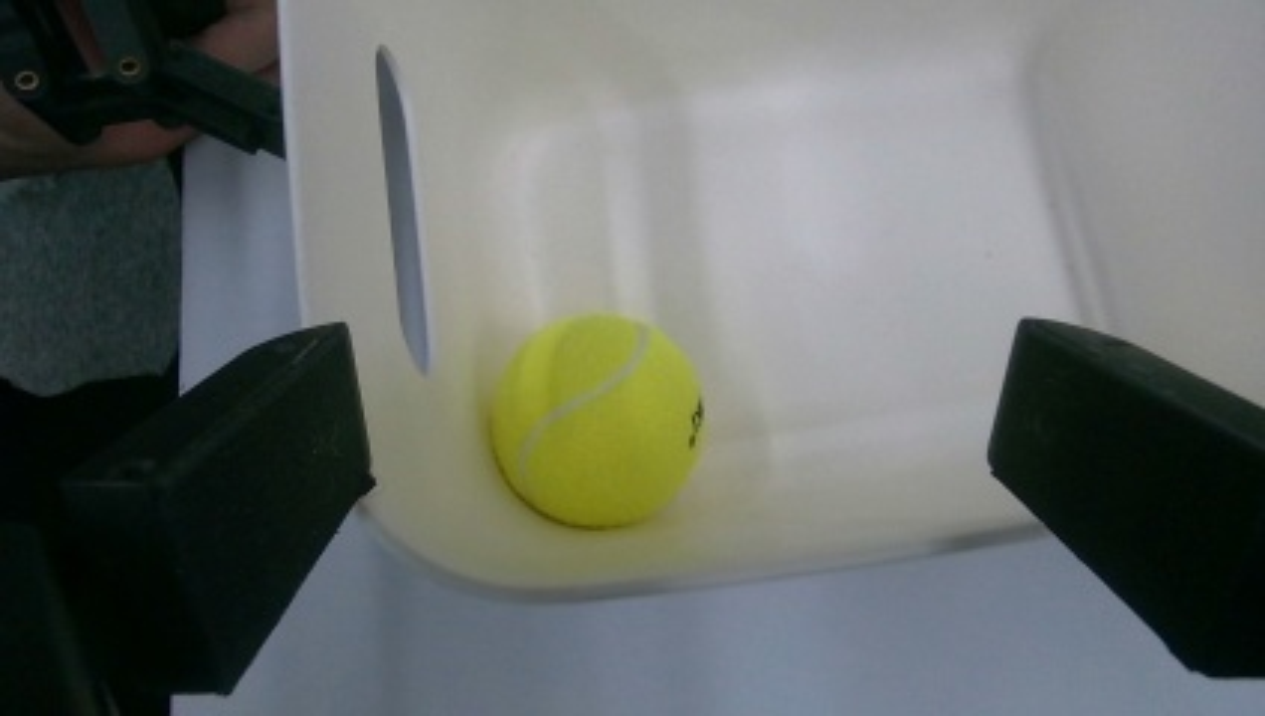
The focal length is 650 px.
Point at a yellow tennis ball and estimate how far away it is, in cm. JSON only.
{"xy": [598, 419], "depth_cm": 18.2}
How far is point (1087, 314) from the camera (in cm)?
24.1
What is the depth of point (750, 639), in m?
0.230
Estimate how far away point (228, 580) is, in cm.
6.3
